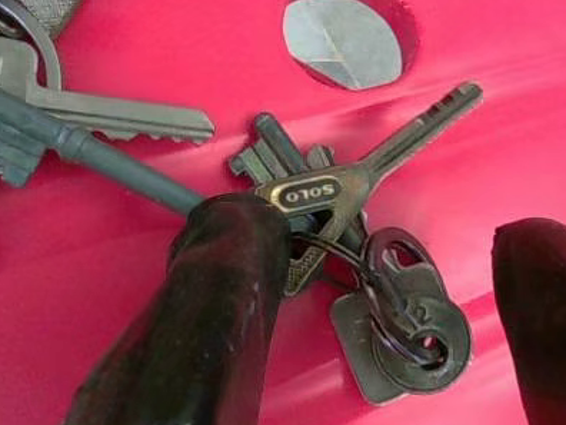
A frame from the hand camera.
### How far away from the viewer does the point at 246,49 sit (centimetres)?
About 12.7 cm.

### I need to know: is the point at 5,135 nearer the camera than the point at 223,308 is? (yes/no)
No.

### Could you estimate how far the point at 125,149 is from the camera (centimetres)?
About 11.9 cm.

### Checking: how far is the point at 316,316 from my camera right now (centimetres)?
About 12.2 cm.

### Let me check the distance from the point at 246,49 to the point at 316,316. (Unit: centimetres)
About 6.0 cm.

### From the camera, how far is the point at 418,382 (centimetres)?
About 10.6 cm.

### Camera-to-point at 42,221 range (centimetres)?
About 11.0 cm.

